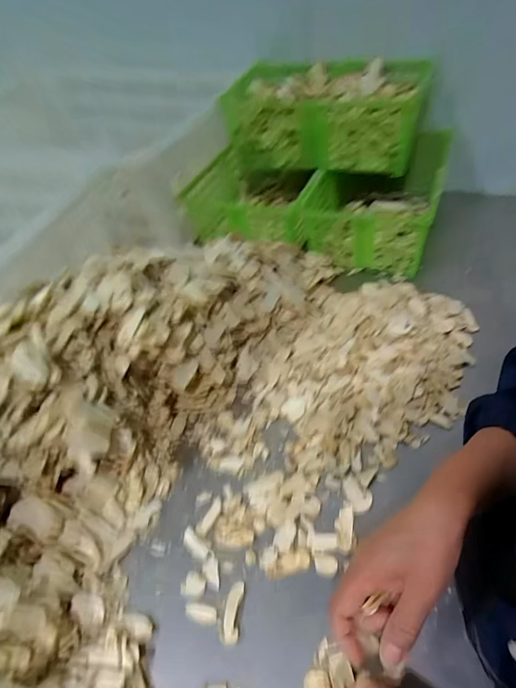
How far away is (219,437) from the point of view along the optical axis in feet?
1.713

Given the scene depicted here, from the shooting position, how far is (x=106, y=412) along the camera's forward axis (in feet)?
1.510

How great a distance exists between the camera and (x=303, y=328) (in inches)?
25.24

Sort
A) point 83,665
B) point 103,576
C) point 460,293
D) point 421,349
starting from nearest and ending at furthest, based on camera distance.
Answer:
point 83,665, point 103,576, point 421,349, point 460,293

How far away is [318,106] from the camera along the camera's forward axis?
2.580ft

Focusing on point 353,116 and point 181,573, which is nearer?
point 181,573

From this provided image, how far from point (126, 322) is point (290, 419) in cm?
21.8

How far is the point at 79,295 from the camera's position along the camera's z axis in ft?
1.658

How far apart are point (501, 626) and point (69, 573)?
16.15 inches

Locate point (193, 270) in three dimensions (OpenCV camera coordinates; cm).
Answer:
(-7.5, -8.5, 58.9)

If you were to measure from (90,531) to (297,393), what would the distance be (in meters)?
0.290

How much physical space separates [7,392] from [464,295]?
618 mm

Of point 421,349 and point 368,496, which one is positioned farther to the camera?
point 421,349

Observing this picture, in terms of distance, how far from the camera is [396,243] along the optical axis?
0.705 meters

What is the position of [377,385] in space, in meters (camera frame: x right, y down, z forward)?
(0.160, 0.057, 0.504)

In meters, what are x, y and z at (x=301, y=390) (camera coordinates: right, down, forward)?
(0.064, 0.067, 0.540)

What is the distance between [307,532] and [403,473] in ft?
0.445

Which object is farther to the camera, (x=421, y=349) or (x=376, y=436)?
(x=421, y=349)

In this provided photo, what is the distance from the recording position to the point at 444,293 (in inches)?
25.13

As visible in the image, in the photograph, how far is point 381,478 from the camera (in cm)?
43.0

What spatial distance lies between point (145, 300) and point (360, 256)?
15.77 inches

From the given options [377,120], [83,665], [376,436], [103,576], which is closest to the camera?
[83,665]

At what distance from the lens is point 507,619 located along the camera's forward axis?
271 millimetres
